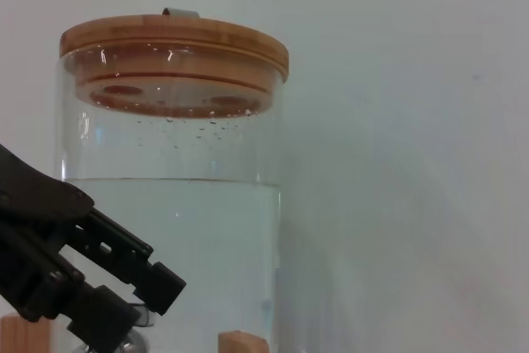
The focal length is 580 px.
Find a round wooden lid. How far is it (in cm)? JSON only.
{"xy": [156, 29], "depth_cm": 32.4}
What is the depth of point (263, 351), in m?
0.31
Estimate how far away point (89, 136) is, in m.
0.34
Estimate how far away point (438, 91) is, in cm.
42.2
